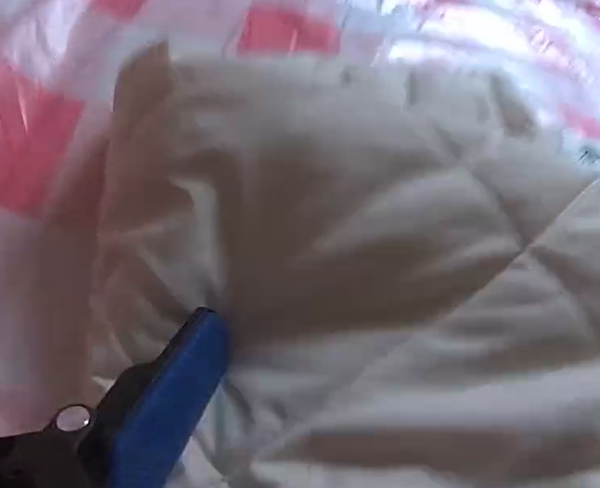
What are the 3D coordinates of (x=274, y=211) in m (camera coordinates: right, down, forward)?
(-0.007, -0.009, 0.138)

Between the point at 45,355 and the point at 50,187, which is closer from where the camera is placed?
the point at 45,355

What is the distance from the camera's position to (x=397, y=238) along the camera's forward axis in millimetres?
136

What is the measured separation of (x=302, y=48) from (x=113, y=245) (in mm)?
174

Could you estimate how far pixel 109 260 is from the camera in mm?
137

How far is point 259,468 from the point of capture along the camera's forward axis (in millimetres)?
122

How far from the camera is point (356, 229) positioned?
0.446 feet

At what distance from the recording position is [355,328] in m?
0.135

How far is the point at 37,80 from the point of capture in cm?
18.2

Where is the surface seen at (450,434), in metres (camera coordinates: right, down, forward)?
(0.038, 0.053, 0.124)

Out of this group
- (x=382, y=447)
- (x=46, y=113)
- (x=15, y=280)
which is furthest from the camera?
(x=46, y=113)

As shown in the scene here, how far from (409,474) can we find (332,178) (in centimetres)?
8.6

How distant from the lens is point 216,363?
11.6 centimetres

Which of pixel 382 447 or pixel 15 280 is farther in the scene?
pixel 15 280

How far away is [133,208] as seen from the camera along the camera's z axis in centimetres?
14.2

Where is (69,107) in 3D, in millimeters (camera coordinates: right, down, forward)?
(-100, -51, 186)

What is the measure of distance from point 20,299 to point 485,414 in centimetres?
14.8

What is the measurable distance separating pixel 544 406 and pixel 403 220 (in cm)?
6.8

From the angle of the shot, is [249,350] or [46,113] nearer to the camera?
[249,350]

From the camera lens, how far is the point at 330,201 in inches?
5.43

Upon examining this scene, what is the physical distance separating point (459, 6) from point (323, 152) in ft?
0.945

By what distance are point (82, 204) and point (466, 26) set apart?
0.307 meters

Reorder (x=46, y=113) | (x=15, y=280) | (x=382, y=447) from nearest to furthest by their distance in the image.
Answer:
(x=382, y=447) → (x=15, y=280) → (x=46, y=113)
